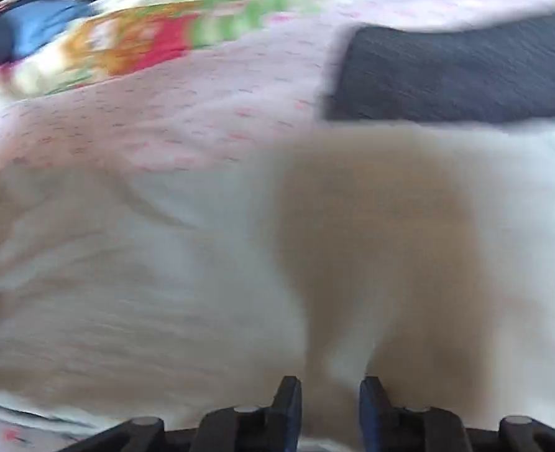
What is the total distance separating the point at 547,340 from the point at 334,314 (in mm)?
80

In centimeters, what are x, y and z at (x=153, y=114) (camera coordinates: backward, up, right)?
(-41.0, 10.4, -11.5)

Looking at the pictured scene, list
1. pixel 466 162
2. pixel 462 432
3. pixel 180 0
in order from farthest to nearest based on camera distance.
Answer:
pixel 180 0 > pixel 466 162 > pixel 462 432

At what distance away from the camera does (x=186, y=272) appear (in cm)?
23.0

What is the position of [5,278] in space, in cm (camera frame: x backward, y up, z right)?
(-27.5, -3.0, -18.6)

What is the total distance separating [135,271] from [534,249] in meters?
0.196

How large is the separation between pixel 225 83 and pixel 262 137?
0.378ft

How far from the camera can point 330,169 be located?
0.705ft

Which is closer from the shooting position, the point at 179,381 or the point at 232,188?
the point at 179,381

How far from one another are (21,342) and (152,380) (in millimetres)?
101

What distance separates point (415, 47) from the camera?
27.6cm

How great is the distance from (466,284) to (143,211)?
19.6 centimetres

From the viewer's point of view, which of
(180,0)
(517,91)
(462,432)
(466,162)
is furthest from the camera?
(180,0)

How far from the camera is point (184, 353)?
19.7 cm

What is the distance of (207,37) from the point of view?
0.561 m

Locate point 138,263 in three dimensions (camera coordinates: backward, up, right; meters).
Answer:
(-0.248, -0.019, -0.077)

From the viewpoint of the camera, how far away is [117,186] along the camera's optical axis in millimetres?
312

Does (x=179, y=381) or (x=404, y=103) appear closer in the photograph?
(x=179, y=381)

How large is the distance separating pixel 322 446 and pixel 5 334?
8.07 inches

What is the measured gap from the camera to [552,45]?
0.838 feet

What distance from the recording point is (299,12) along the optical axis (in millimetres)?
529

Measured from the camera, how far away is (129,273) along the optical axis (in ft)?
0.806

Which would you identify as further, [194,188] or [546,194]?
[194,188]
